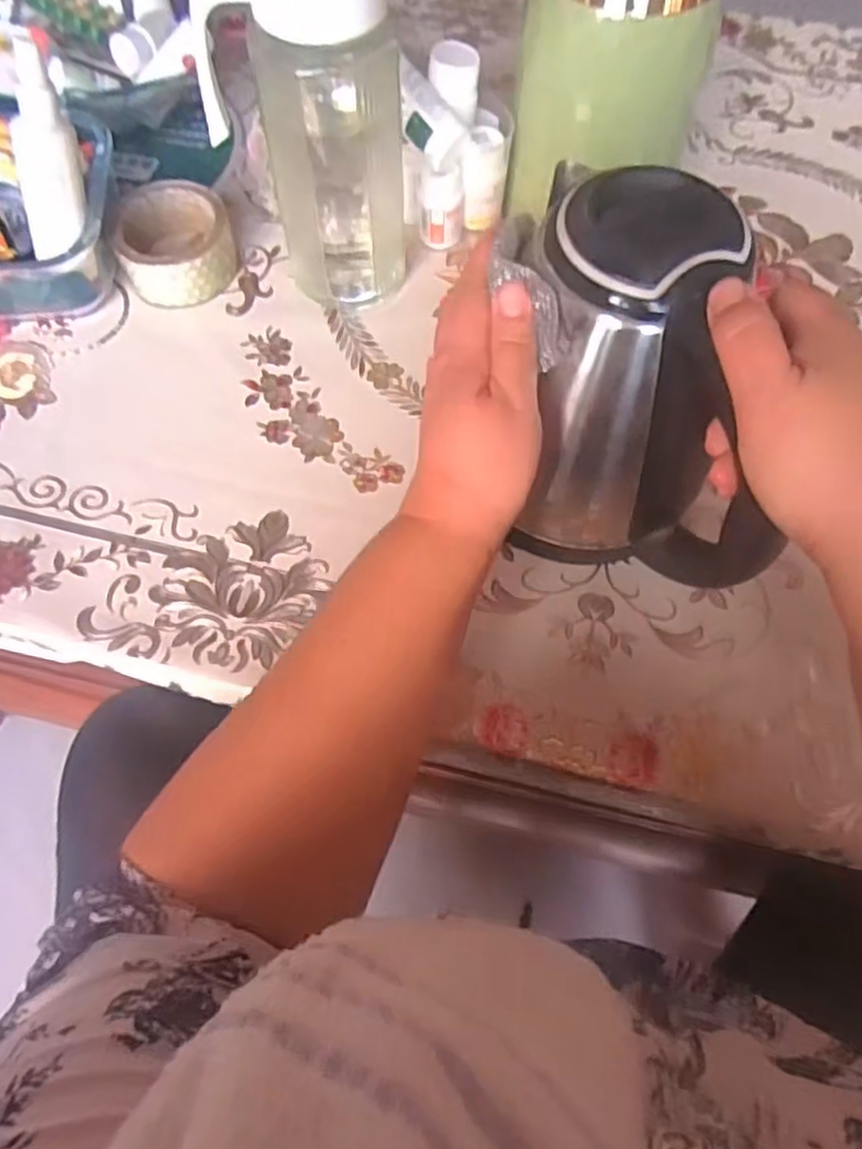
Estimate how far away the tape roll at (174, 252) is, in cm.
53.2
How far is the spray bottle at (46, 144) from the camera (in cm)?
45.5
